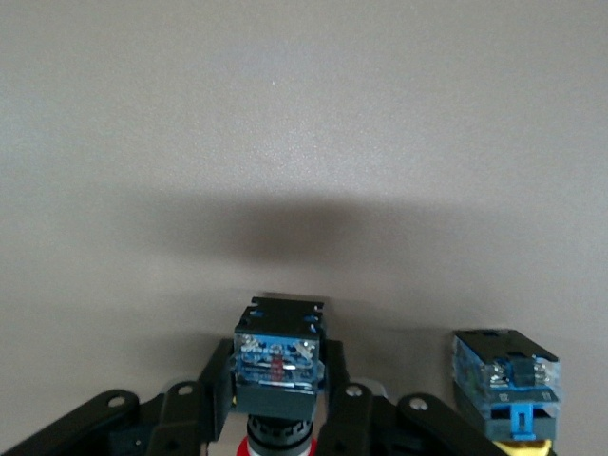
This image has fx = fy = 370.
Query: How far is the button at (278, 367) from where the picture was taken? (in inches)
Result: 5.6
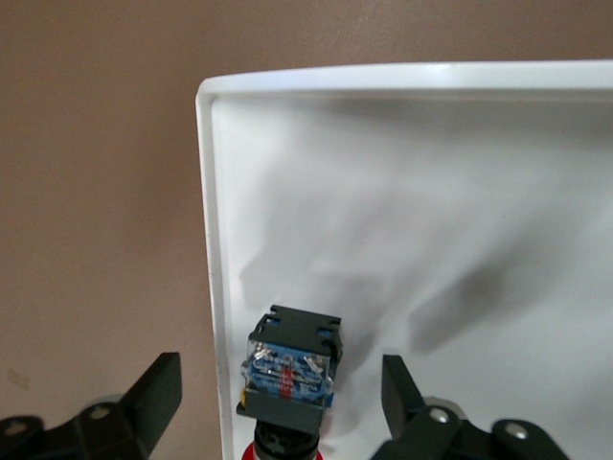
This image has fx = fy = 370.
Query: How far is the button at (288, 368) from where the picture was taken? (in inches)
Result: 5.8
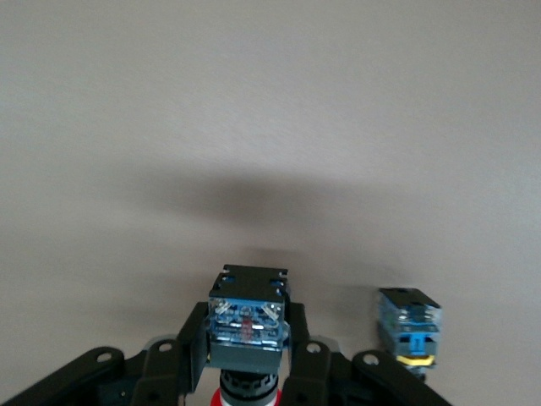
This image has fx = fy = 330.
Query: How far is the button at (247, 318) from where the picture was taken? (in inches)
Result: 5.6
